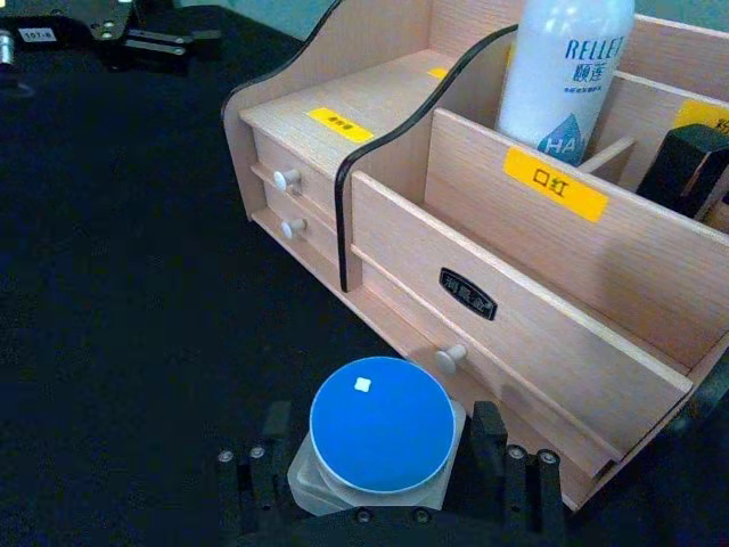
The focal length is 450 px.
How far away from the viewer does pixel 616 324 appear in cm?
20.7

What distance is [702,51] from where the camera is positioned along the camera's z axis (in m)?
0.22

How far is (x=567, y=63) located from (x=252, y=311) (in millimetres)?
207

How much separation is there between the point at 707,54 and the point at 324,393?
0.25 metres

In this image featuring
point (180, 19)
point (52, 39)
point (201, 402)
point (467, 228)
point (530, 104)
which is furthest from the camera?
point (180, 19)

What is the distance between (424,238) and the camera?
0.20 meters

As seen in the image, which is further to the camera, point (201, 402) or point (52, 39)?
point (52, 39)

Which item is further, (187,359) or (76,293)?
(76,293)

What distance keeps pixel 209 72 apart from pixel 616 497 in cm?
57.2

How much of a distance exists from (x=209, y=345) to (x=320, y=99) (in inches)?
6.68

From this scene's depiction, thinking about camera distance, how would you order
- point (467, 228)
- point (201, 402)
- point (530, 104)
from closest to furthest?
point (530, 104)
point (201, 402)
point (467, 228)

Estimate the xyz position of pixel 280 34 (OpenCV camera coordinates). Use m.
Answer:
(-0.115, -0.343, 0.639)

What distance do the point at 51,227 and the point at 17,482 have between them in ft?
0.65

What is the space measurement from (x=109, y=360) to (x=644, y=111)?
30.5 cm

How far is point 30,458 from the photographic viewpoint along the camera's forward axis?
0.697 ft

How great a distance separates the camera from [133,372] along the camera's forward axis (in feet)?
0.80

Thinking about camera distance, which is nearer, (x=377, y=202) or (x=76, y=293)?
(x=377, y=202)

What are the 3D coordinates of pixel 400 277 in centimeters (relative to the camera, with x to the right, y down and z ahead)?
(2.0, 0.2, 22.7)

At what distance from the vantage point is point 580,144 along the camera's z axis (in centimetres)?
20.9

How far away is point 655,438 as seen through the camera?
0.13 meters

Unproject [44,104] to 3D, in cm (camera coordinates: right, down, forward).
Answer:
(-34.2, -18.4, 48.0)

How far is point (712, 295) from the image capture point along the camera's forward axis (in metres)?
0.17

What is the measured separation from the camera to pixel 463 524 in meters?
0.10
